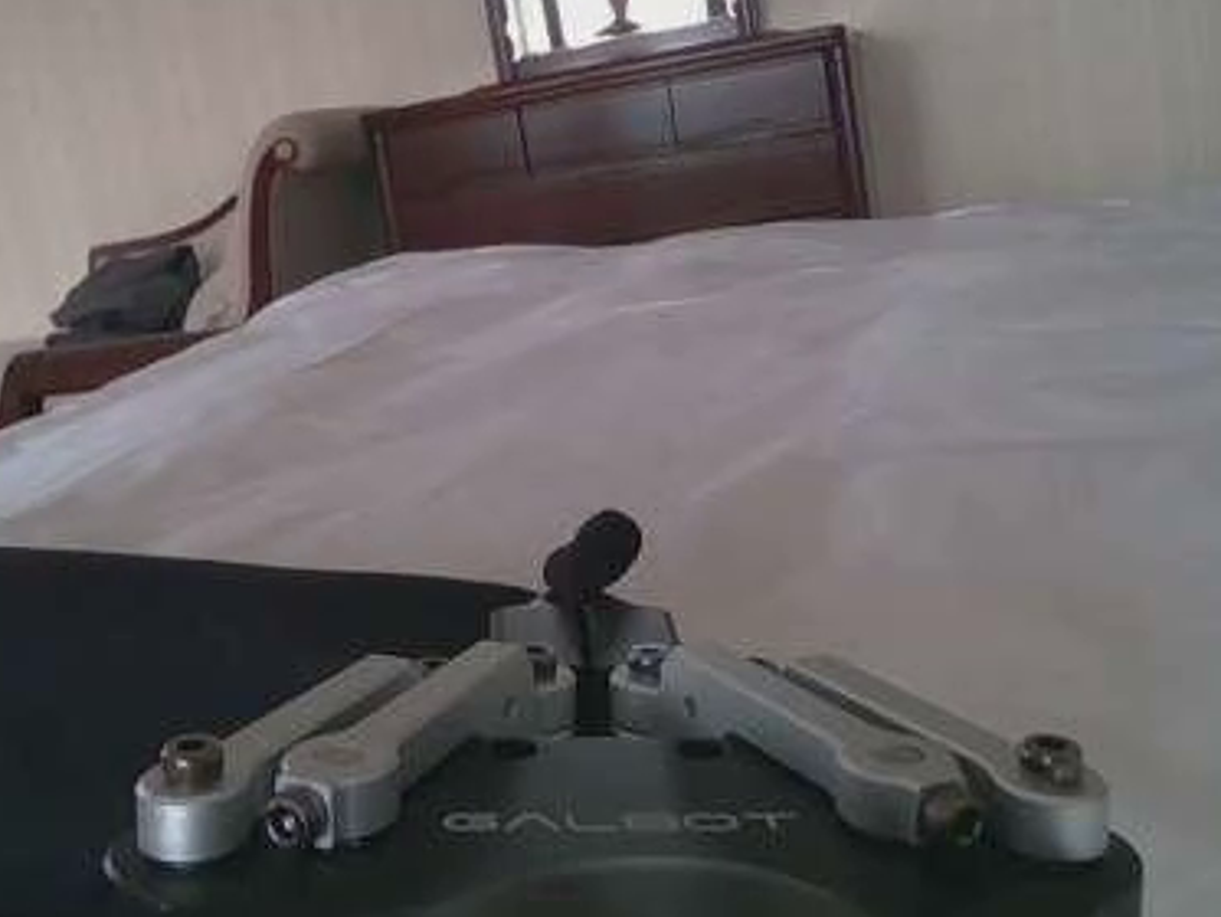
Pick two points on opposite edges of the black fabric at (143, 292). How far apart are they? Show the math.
True size: about 41.3 cm
Opposite edges: (53, 311), (197, 282)
Size in pixels = sqrt((197 - 53)^2 + (311 - 282)^2) = 147 px
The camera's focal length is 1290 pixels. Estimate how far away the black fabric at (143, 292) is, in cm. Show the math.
Distance = focal length * true size / size in pixels = 1290 * 41.3 / 147 = 362.4 cm
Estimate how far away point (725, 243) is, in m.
1.231
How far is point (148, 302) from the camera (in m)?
3.376
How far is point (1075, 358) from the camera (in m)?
0.574
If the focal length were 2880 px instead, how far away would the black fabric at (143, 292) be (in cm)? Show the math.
Distance = focal length * true size / size in pixels = 2880 * 41.3 / 147 = 809.1 cm
